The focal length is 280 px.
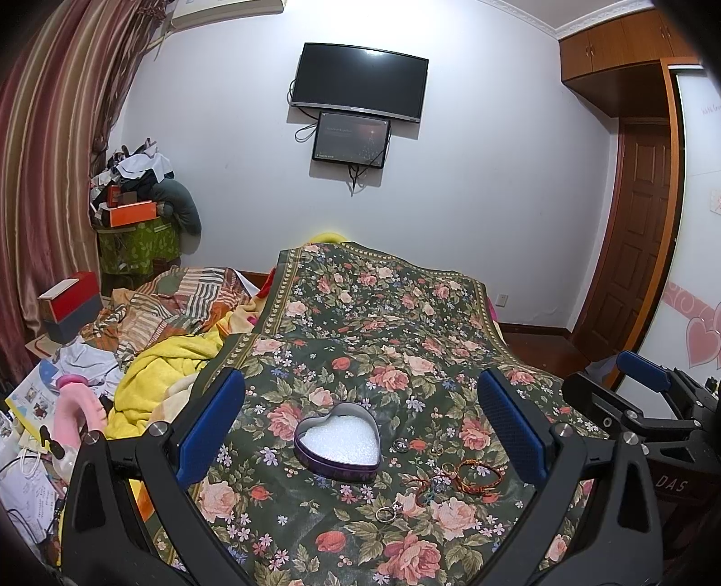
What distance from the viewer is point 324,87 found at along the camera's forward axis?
48.16 inches

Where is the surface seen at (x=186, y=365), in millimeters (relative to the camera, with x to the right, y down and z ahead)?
(-322, 135, 431)

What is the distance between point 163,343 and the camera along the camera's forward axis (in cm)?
42.5

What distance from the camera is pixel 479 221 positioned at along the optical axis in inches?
64.07

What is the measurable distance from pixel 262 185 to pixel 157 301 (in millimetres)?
980

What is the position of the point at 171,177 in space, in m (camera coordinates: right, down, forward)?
(-1.168, -0.710, 1.316)

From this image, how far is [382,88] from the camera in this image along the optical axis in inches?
48.85

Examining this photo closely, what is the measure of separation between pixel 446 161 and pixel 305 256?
115.7 centimetres

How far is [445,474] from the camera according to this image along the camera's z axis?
10.89 inches

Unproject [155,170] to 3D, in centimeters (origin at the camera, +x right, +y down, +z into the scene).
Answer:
(-112.0, -66.2, 110.3)

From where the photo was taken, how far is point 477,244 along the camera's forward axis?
169.3cm

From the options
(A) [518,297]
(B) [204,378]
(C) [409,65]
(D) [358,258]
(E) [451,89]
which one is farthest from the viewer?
(A) [518,297]

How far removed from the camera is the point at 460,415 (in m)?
0.367

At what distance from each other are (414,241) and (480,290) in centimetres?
76.0

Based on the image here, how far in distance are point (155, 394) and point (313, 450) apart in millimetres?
295

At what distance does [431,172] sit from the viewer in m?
1.504

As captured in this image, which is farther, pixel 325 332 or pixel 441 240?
pixel 441 240

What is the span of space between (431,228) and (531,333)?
4.233 feet

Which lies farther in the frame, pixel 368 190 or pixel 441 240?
pixel 441 240

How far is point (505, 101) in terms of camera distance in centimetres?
131.3

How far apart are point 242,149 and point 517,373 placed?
169.1cm

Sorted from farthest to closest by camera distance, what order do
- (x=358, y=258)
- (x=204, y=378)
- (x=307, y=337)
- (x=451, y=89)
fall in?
(x=451, y=89) > (x=358, y=258) > (x=307, y=337) > (x=204, y=378)

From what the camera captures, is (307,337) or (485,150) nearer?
(307,337)
